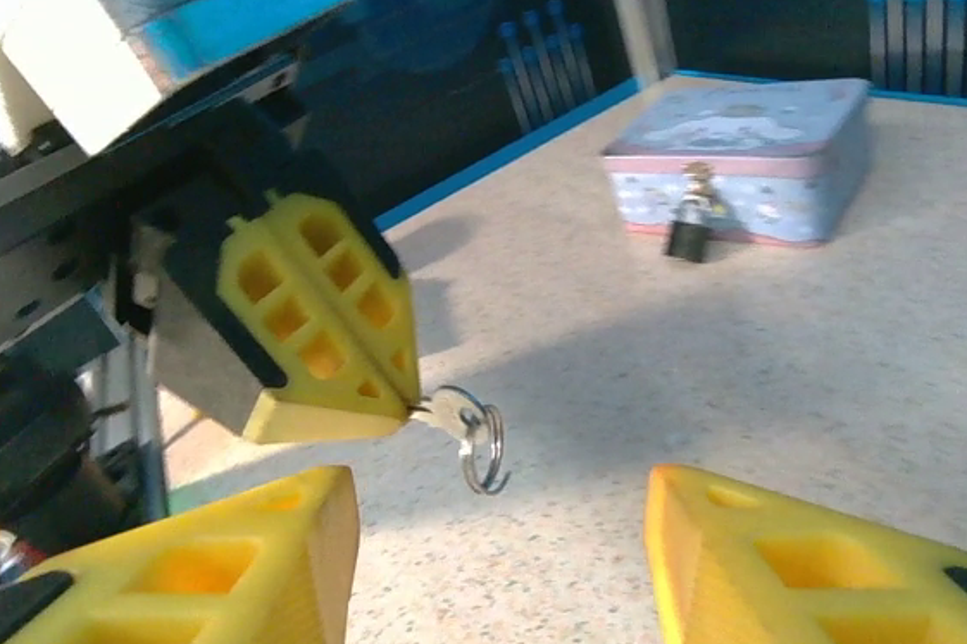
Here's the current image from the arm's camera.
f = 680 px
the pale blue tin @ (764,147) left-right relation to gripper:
right
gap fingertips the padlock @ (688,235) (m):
0.44
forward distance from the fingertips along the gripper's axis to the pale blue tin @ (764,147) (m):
0.39
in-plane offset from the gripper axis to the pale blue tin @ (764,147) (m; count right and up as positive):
[0.19, -0.07]
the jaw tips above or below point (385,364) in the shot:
below
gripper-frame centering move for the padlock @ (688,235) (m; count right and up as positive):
[0.15, -0.14]
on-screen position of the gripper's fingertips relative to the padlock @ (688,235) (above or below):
below
